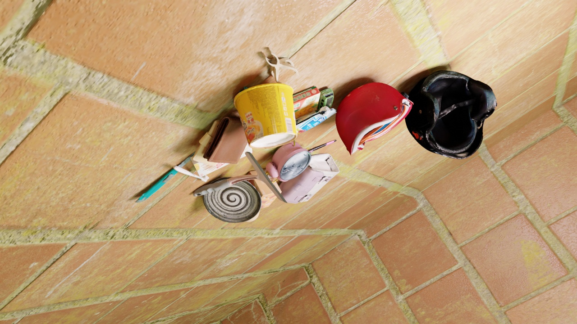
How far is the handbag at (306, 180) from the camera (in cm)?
144.6
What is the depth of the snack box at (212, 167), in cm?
107.5
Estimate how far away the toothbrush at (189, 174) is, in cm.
108.6
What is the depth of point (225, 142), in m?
0.96
